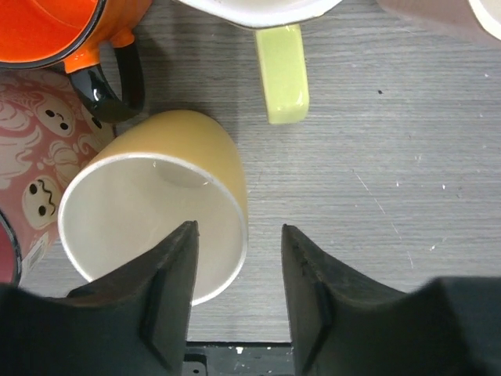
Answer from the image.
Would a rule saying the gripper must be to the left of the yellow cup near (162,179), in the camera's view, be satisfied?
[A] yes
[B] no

[B]

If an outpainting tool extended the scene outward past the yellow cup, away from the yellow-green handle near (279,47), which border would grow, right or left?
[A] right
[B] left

[B]

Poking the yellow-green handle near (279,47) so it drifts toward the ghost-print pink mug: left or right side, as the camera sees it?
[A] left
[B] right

[B]

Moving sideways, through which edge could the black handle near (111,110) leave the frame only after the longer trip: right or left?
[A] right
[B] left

[A]

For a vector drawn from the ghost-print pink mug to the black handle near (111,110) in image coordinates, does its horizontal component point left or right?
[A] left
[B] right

[B]

